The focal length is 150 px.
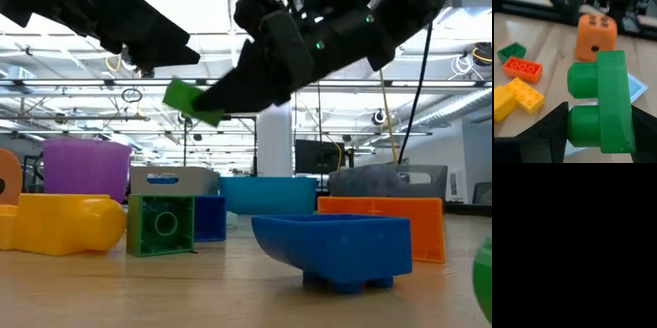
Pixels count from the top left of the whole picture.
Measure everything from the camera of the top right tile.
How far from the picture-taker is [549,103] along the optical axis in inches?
9.78

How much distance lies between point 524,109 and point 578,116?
16.3 centimetres

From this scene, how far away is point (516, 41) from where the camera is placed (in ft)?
1.169

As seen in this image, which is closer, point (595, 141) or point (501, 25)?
point (595, 141)

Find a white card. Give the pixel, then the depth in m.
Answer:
[635, 87], 0.269 m

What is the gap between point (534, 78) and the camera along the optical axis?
261mm

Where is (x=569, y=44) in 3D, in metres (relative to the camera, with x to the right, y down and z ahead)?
(-0.015, -0.094, 0.374)

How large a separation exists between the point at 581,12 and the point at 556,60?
0.726ft

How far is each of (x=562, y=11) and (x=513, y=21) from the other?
14.0 cm

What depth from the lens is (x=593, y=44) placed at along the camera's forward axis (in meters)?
0.299

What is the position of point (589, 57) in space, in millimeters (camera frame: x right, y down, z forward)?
(31, -53, 322)

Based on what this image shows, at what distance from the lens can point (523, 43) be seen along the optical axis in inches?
14.01

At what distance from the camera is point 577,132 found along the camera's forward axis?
0.086 metres

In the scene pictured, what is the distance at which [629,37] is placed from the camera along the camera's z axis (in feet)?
1.430

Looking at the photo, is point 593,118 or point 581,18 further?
point 581,18

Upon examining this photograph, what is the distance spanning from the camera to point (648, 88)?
29.8 centimetres

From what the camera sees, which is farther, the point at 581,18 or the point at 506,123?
the point at 581,18

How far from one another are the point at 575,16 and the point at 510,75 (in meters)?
0.265
